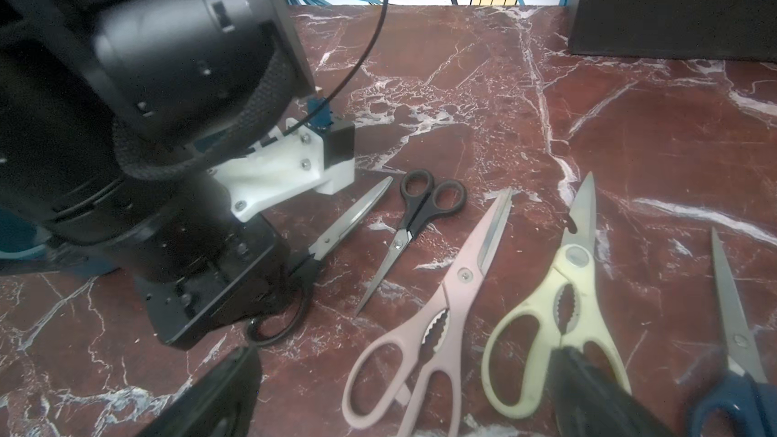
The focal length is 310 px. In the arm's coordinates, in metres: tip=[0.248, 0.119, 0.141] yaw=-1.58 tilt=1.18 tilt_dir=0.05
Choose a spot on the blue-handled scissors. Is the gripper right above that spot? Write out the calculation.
Blue-handled scissors: pixel (754, 403)
Going straight down, the gripper lands at: (431, 418)
Error right in the picture ≈ 0.177 m
Error up in the picture ≈ 0.005 m
Picture right, in the arm's axes = (cos(yaw), sin(yaw)) = (cos(-1.58), sin(-1.58)) = (-0.009, -1.000)
Picture up, in the arm's axes = (-sin(yaw), cos(yaw)) = (1.000, -0.009)
Move = error right × picture right + error up × picture up = 0.177 × (-0.009, -1.000) + 0.005 × (1.000, -0.009) = (0.003, -0.177) m
New position = tip + move = (0.248, 0.119) + (0.003, -0.177) = (0.251, -0.058) m
Length of the move = √(0.003² + (-0.177)²) = 0.177 m
Lined up (within 0.02 m)? 0.177 ≥ 0.02, so no
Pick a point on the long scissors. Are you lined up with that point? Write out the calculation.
Long scissors: pixel (423, 210)
Going straight down, the gripper lands at: (431, 418)
Error right in the picture ≈ 0.002 m
Error up in the picture ≈ 0.142 m
Picture right, in the arm's axes = (cos(yaw), sin(yaw)) = (cos(-1.58), sin(-1.58)) = (-0.009, -1.000)
Picture up, in the arm's axes = (-sin(yaw), cos(yaw)) = (1.000, -0.009)
Move = error right × picture right + error up × picture up = 0.002 × (-0.009, -1.000) + 0.142 × (1.000, -0.009) = (0.142, -0.003) m
New position = tip + move = (0.248, 0.119) + (0.142, -0.003) = (0.390, 0.116) m
Length of the move = √(0.142² + (-0.003)²) = 0.142 m
Lined up (within 0.02 m)? 0.142 ≥ 0.02, so no
